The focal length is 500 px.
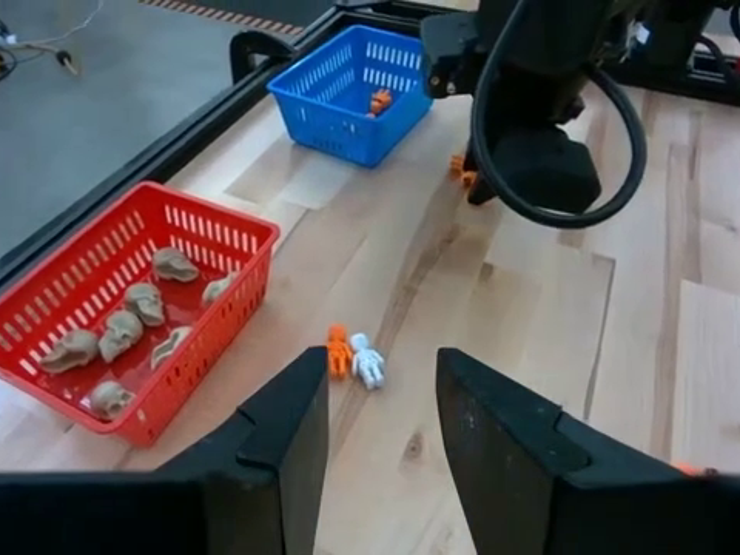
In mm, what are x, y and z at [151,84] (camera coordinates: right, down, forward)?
(-1001, -887, 2226)

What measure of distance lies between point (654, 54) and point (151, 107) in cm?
205.4

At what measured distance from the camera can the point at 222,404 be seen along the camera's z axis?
287mm

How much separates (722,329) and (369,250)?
239 millimetres

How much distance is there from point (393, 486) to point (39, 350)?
220 millimetres

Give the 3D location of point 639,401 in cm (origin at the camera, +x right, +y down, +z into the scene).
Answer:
(15.6, 7.2, 29.9)

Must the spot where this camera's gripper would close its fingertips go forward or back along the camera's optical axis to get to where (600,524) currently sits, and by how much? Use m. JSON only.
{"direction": "back", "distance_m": 0.057}

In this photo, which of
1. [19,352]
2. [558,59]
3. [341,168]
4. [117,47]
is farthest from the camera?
[117,47]

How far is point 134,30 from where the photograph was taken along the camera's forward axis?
8.500ft

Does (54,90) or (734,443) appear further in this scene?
(54,90)

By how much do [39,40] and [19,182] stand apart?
50.07 inches

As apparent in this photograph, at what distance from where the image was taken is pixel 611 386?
1.002ft

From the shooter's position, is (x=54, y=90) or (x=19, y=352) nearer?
(x=19, y=352)

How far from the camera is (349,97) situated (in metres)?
0.519

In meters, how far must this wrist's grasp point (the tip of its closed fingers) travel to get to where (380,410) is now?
0.188

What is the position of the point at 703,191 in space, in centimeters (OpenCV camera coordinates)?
(27.8, -7.1, 43.2)

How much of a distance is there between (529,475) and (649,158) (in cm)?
47.7

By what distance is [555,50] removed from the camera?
9.73 inches

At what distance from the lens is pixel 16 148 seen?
1876mm

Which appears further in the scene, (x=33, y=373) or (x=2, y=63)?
(x=2, y=63)

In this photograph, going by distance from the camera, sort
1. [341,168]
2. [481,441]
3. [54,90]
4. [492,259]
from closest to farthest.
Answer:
[481,441]
[492,259]
[341,168]
[54,90]

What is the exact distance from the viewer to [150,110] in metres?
2.076

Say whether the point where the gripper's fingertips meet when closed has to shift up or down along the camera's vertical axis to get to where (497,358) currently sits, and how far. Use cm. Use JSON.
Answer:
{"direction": "down", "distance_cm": 3.0}

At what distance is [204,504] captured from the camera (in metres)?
0.034

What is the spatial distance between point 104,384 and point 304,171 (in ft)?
0.802

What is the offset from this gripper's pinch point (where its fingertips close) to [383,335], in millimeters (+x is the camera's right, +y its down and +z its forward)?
(5, 17, 214)

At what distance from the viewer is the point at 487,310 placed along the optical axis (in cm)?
34.1
